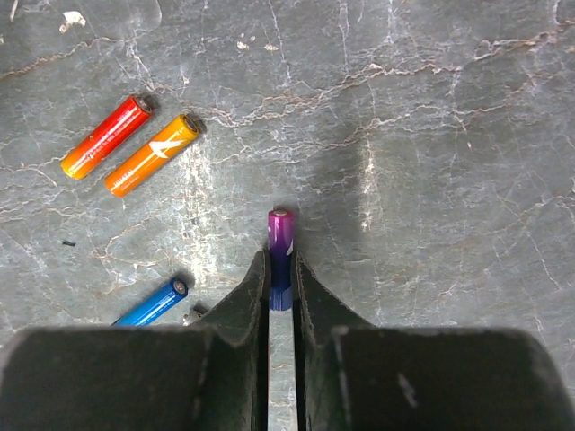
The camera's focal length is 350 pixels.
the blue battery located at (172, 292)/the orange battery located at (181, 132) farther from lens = the blue battery
